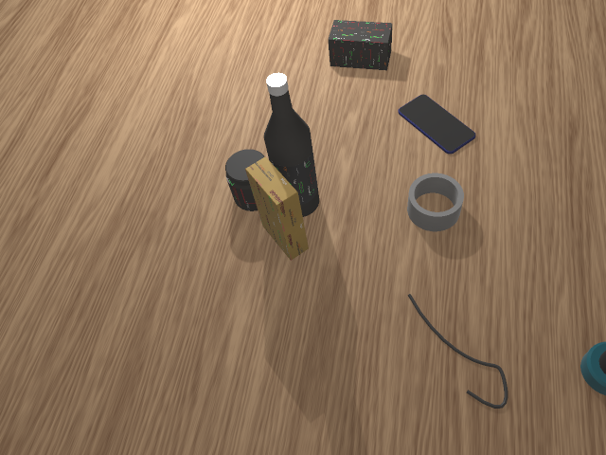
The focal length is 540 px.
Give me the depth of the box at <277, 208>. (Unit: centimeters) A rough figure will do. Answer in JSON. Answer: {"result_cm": 82}
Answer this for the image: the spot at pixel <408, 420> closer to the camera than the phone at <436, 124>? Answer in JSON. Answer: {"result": true}
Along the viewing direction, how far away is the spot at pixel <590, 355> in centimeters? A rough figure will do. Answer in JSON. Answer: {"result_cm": 78}
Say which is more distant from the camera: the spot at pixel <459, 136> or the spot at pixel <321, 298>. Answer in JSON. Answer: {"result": "spot at pixel <459, 136>"}
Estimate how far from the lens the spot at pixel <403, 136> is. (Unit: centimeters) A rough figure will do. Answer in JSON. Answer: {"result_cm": 109}
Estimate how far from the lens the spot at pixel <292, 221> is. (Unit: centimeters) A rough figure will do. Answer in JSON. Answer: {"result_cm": 87}
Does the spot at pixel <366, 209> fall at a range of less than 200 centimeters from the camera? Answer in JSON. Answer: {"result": true}
